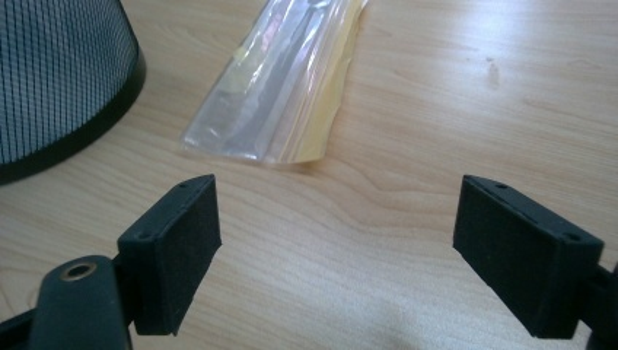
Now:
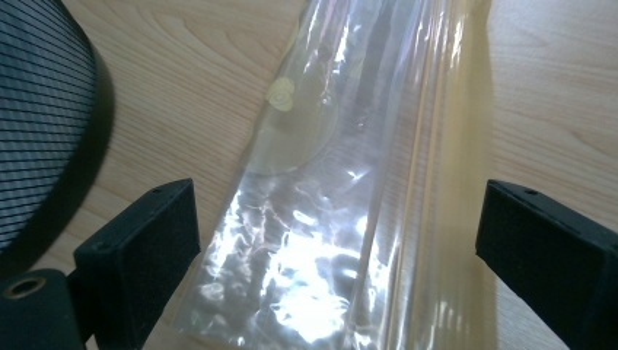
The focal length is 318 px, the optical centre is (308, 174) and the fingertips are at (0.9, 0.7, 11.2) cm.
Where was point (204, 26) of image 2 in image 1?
[200, 32]
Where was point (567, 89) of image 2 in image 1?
[396, 54]
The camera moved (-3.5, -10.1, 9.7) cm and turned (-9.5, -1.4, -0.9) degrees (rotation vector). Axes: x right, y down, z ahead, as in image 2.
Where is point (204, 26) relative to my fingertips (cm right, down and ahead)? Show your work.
In image 1: (200, 32)
Lens distortion: small
Without the rotation = (200, 32) rotated by (9.5, 1.4, 0.9) degrees = (202, -37)
Shift in y = -37 − 26 = -63 px
Pixels from centre = -37 − 174 = -211 px
Depth = (focal length × move down − pixels from centre × move ahead) ÷ shift = (318 × (-10.1) − (-211) × 9.7) ÷ (-63) = (-3211.8 − (-2046.7)) ÷ (-63) = -1165.1 ÷ (-63) = 18.5 cm
Right of the camera = (x − centre x) × depth ÷ focal length = (204 − 308) × 18.5 ÷ 318 = -6.1 cm
Down from the camera = (y − centre y) × depth ÷ focal length = (26 − 174) × 18.5 ÷ 318 = -8.6 cm
Offset = (right, down, depth) − fingertips = (-6.1, -8.6, 18.5) − (0.9, 0.7, 11.2) = (-7.0, -9.3, 7.3) cm
Between the fingers? no
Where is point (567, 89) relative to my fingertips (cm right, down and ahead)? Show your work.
In image 1: (396, 54)
Lens distortion: small
Without the rotation = (396, 54) rotated by (9.5, 1.4, 0.9) degrees = (415, -10)
Shift in x = 415 − 567 = -152 px
Pixels from centre = 415 − 308 = 107 px
Depth = (focal length × move right − pixels from centre × move ahead) ÷ shift = (318 × (-3.5) − 107 × 9.7) ÷ (-152) = (-1113 − 1037.9) ÷ (-152) = -2150.9 ÷ (-152) = 14.2 cm
Right of the camera = (x − centre x) × depth ÷ focal length = (567 − 308) × 14.2 ÷ 318 = 11.6 cm
Down from the camera = (y − centre y) × depth ÷ focal length = (89 − 174) × 14.2 ÷ 318 = -3.8 cm
Offset = (right, down, depth) − fingertips = (11.6, -3.8, 14.2) − (0.9, 0.7, 11.2) = (10.7, -4.5, 3.0) cm
Between the fingers? no
